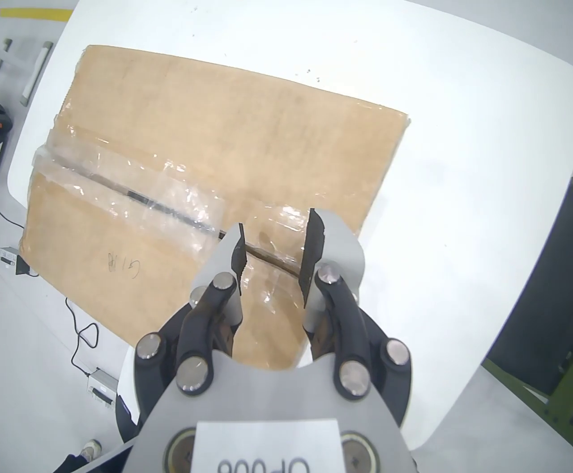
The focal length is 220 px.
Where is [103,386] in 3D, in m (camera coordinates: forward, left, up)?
(1.068, 0.945, -0.854)

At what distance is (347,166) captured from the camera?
0.14 meters

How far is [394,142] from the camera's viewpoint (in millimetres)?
130

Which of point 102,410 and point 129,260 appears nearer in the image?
point 129,260

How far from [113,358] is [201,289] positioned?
1504 millimetres

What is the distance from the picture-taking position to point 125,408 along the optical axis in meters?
0.69

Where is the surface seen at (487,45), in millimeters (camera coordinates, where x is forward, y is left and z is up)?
(250, -283, 247)

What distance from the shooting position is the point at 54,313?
1.20 m

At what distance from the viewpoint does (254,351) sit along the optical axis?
5.85 inches

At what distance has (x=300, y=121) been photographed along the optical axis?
0.14 metres

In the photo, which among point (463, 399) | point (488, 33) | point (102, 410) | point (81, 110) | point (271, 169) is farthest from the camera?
point (102, 410)

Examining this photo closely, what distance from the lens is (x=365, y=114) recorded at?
134 millimetres

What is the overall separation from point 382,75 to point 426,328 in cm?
34.6

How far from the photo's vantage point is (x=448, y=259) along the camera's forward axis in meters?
0.26

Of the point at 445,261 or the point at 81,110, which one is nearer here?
the point at 81,110

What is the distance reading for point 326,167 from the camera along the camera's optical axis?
0.458 ft

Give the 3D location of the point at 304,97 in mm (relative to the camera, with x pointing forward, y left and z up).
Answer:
(144, -17, 89)

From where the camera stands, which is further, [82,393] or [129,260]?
[82,393]

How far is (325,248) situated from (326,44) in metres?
0.35

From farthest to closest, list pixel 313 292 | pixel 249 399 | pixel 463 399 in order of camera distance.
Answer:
pixel 463 399 → pixel 313 292 → pixel 249 399

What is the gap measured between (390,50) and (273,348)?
393 millimetres

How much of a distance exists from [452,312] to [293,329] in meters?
0.25

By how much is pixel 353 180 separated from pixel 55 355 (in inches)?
76.99
